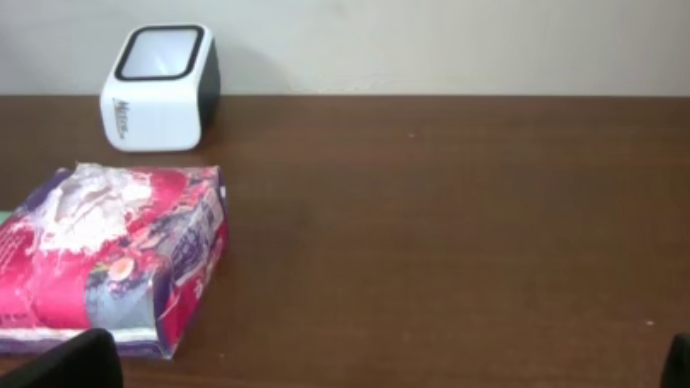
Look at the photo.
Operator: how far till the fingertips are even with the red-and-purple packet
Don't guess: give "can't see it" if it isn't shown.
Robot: That'd be 0.169 meters.
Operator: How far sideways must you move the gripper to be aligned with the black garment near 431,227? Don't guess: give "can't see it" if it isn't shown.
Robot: can't see it
